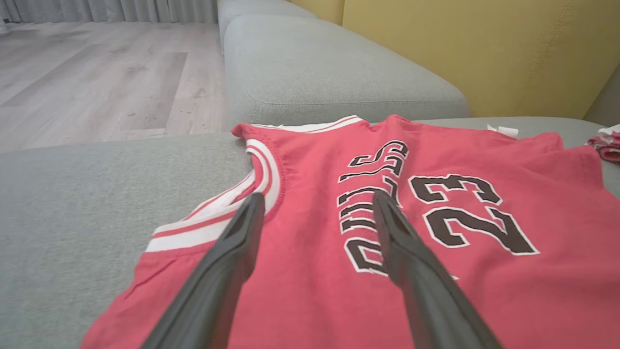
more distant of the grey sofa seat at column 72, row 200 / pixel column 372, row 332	grey sofa seat at column 72, row 200
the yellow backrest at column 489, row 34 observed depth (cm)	64.7
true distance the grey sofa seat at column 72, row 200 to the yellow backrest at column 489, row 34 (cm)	85.0
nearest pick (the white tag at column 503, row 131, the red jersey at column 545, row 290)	red jersey
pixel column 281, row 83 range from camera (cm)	56.3
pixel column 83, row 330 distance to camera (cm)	13.7
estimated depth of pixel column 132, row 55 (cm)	184.5
